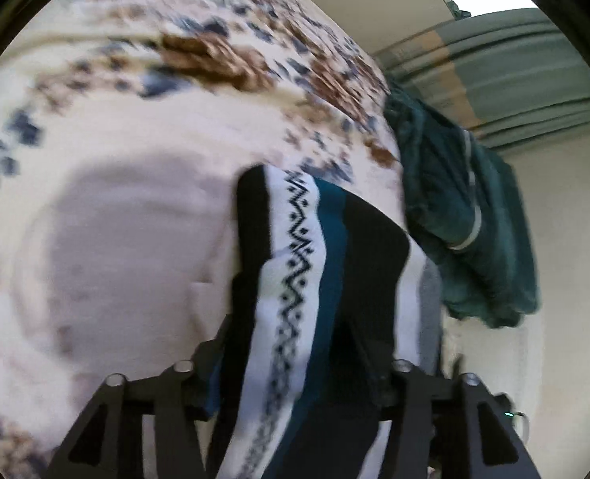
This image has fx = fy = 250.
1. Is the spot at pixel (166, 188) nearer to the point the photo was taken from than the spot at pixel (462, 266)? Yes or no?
yes
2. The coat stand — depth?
I can't find the coat stand in this picture.
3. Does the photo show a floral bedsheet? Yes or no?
yes
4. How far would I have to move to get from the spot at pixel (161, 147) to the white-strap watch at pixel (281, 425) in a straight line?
I can't answer that: there isn't a white-strap watch in the photo.
